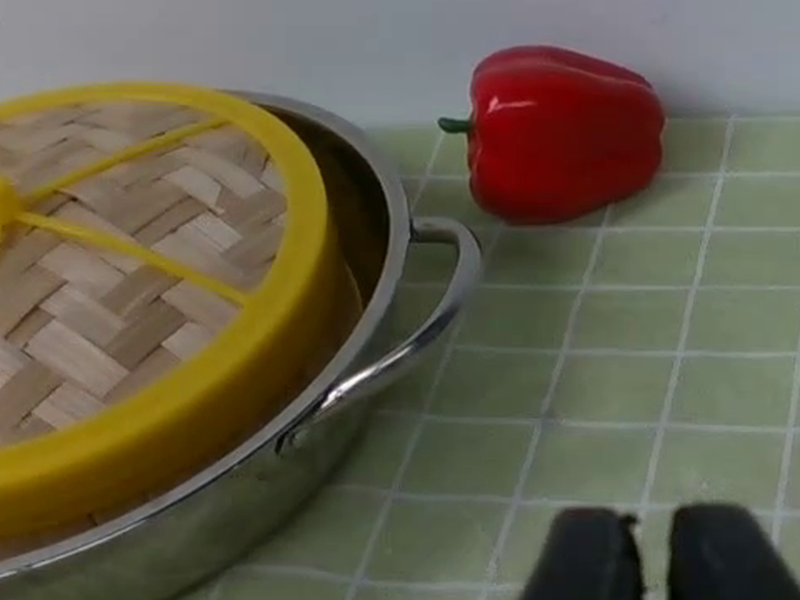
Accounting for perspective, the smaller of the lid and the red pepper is the red pepper.
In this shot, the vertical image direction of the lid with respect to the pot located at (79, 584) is up.
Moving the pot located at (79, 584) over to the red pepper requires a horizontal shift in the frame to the right.
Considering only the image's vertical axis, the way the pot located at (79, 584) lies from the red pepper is down.
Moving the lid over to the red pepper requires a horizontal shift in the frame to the right.
